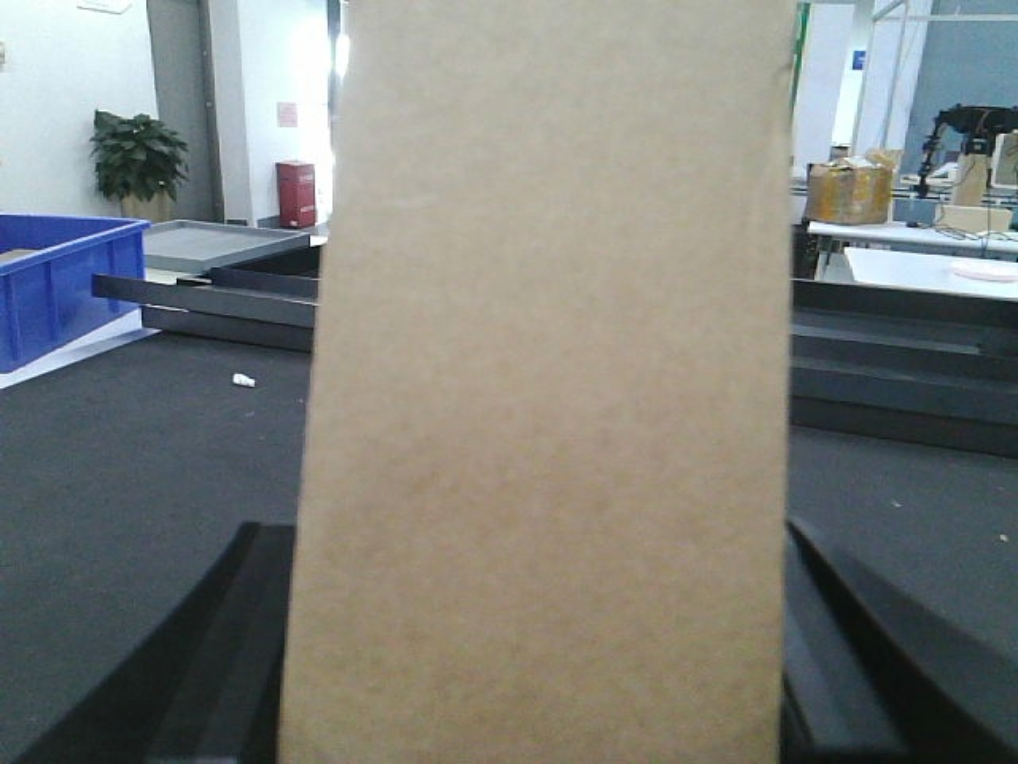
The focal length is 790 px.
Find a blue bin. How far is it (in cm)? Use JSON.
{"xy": [64, 279], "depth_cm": 112.9}
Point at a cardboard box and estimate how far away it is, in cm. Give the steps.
Location: (549, 400)
Edges: (313, 377), (787, 386)
Size in the image = √((787 − 313)² + (386 − 377)²) = 474 px
Physical size ≈ 5.2 cm
Depth = focal length × physical size / size in the image = 790 × 5.2 / 474 = 8.7 cm
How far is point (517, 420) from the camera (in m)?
0.085
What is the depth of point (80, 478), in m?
0.813
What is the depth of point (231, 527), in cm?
70.9
